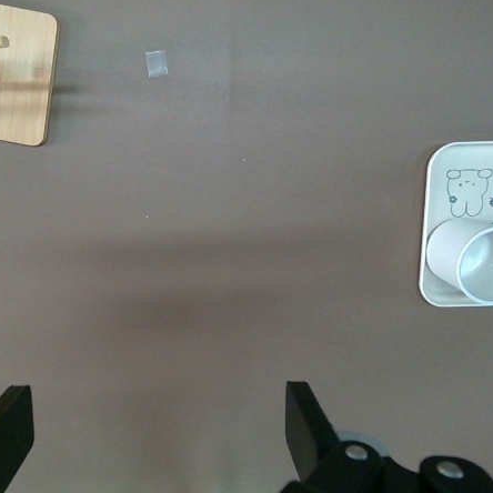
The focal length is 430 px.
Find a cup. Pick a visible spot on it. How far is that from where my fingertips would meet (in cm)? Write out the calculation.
Where the fingertips would meet: pixel (161, 394), depth ≈ 16.4 cm
Cup: pixel (490, 260), depth ≈ 55.9 cm
Ahead = object depth - fingertip depth = 55.9 - 16.4 = 39.5 cm
Right of the fingertips ≈ 40.6 cm
Down from the fingertips ≈ -2.4 cm
Distance = √(ahead² + right² + down²) = √(39.5² + 40.6² + (-2.4)²) = 56.7 cm
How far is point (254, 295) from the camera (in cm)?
58.8
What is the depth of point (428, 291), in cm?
58.0
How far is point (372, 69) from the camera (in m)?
0.531
